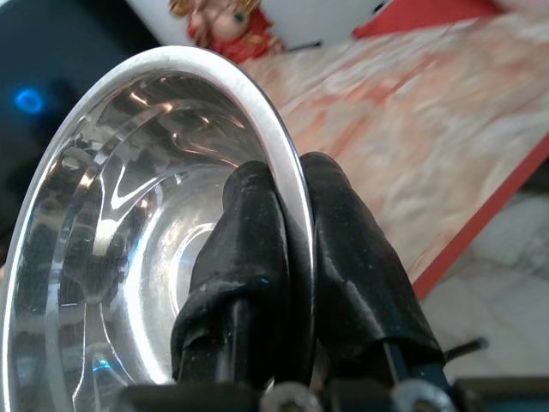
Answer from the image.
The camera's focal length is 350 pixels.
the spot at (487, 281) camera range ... 35.1 inches.
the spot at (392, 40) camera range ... 18.8 inches.
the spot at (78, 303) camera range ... 6.1 inches.
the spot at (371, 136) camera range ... 13.6 inches.
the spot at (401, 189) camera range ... 10.5 inches.
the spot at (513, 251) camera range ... 35.4 inches.
